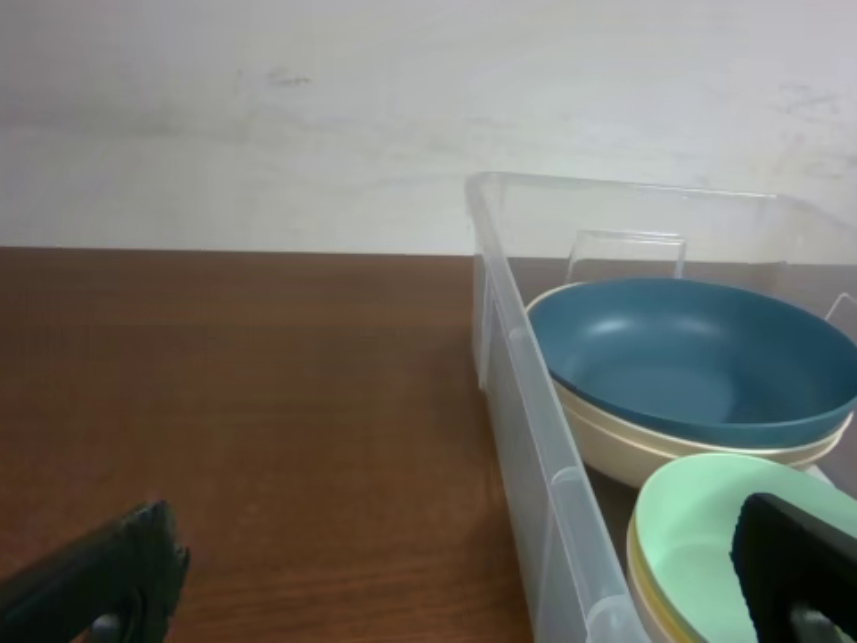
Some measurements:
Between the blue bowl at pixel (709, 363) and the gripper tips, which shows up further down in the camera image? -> the gripper tips
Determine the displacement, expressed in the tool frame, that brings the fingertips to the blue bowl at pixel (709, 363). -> right by 18cm, down by 14cm, forward by 30cm
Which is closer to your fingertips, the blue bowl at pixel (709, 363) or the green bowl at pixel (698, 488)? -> the green bowl
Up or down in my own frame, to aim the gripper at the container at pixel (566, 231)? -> down
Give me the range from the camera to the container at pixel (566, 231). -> 47cm
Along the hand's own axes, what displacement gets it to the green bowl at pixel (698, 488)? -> right by 11cm, down by 12cm, forward by 14cm
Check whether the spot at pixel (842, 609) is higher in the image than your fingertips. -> no
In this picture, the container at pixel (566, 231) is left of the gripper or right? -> right
